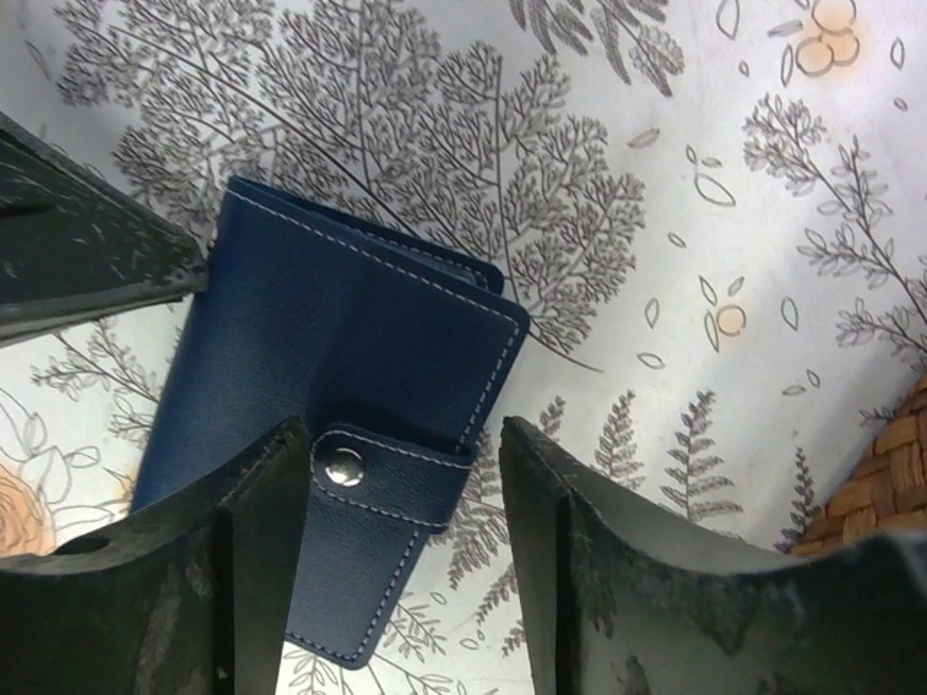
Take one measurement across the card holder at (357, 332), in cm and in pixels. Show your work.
True size ≈ 7.6 cm
Opposite edges: (169, 377), (464, 482)
Size in the image = √((464 - 169)² + (482 - 377)²) = 313 px
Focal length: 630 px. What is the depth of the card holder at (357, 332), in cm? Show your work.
Depth = focal length · true size / size in the image = 630 · 7.6 / 313 = 15.3 cm
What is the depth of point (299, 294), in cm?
14.6
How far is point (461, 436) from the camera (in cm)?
14.7
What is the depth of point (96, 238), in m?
0.127
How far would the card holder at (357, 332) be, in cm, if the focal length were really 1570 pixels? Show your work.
Depth = focal length · true size / size in the image = 1570 · 7.6 / 313 = 38.1 cm
